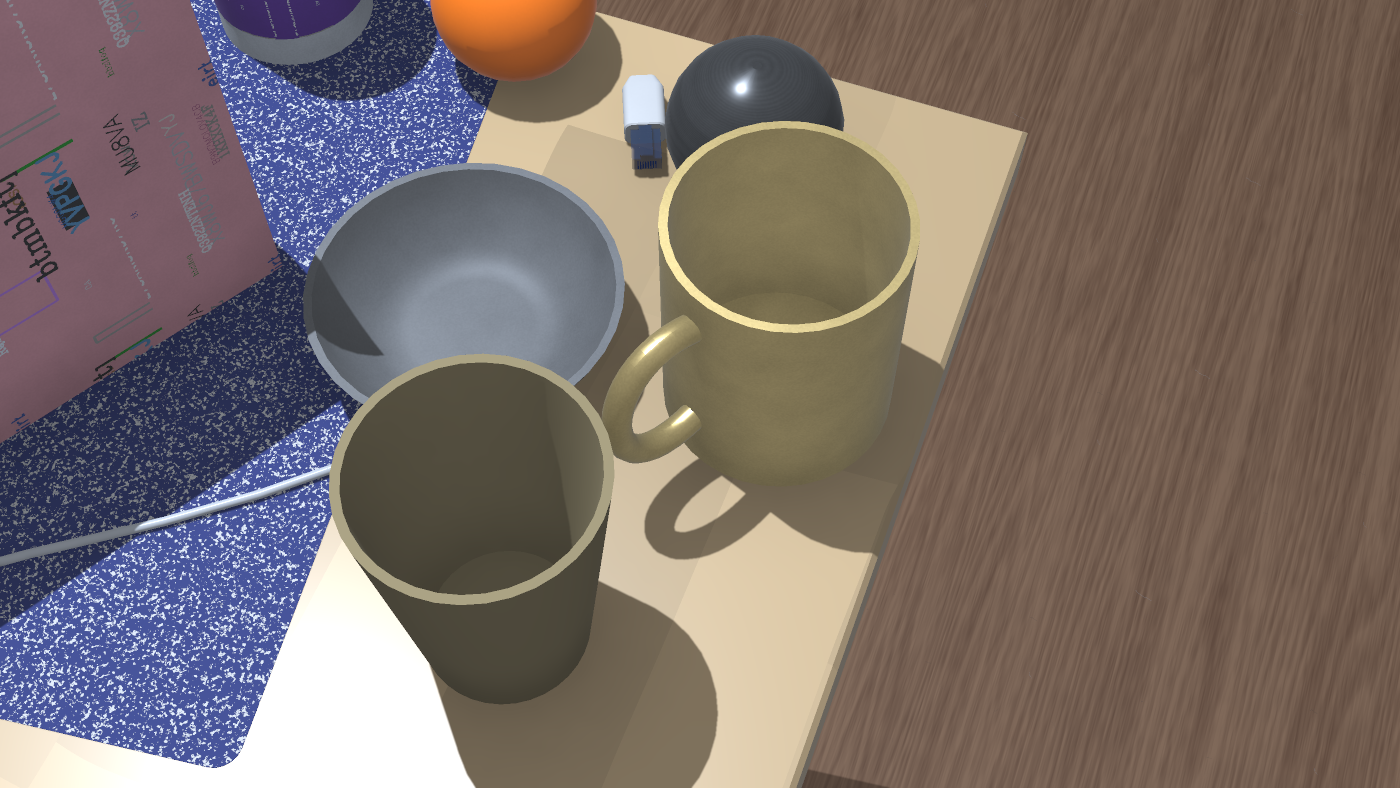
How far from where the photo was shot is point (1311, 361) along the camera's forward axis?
1764 millimetres

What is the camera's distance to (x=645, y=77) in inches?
27.56

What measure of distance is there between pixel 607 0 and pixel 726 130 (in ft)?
4.710

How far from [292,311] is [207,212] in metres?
0.055

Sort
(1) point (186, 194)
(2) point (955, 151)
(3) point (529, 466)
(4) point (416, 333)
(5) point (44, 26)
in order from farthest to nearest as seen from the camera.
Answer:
(2) point (955, 151), (4) point (416, 333), (1) point (186, 194), (3) point (529, 466), (5) point (44, 26)

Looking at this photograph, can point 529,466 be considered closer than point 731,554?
Yes

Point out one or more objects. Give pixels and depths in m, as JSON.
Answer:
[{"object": "cup", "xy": [480, 517], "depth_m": 0.583}, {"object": "plug", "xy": [644, 120], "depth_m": 0.687}]

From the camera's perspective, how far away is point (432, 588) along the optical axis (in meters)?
0.588

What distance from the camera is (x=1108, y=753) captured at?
1554mm

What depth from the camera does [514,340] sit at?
0.644 m

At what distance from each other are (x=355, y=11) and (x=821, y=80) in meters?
0.203

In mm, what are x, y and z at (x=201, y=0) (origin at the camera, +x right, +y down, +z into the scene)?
(-208, -164, 736)

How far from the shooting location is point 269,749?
22.38 inches

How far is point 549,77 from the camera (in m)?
0.715

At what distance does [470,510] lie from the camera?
0.578m

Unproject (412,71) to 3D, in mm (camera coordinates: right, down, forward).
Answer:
(-117, -131, 716)

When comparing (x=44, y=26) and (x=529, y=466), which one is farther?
(x=529, y=466)

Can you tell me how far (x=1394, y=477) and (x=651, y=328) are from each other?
1.253m
